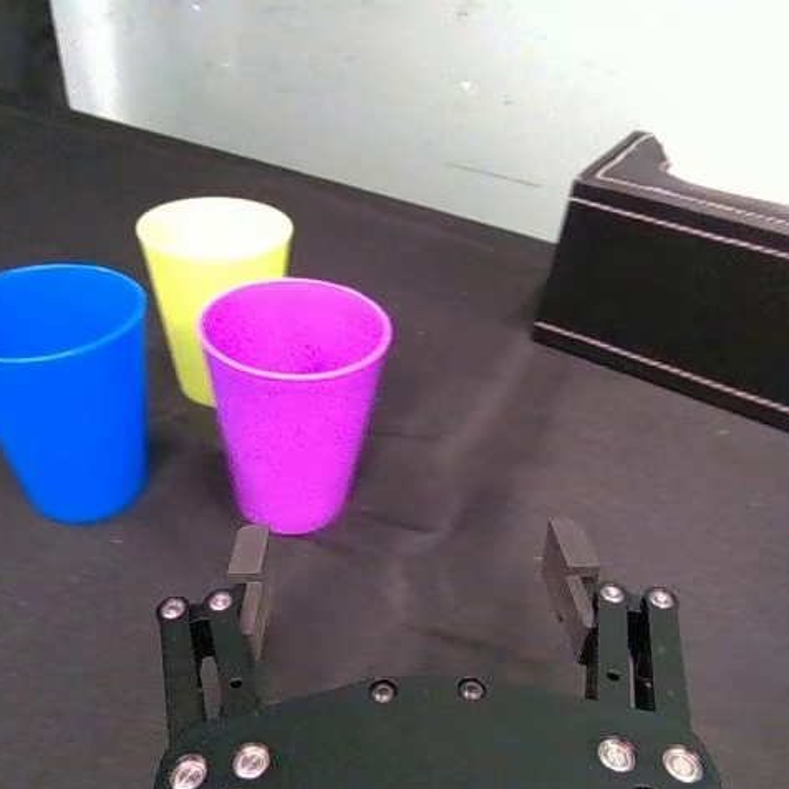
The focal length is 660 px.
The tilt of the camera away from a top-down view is 54°.
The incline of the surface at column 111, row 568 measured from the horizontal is 0°.
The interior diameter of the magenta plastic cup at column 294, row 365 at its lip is 6.1 centimeters.
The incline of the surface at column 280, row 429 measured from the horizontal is 83°.
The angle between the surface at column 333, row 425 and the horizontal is 82°.
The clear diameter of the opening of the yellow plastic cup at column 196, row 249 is 5.8 centimeters.
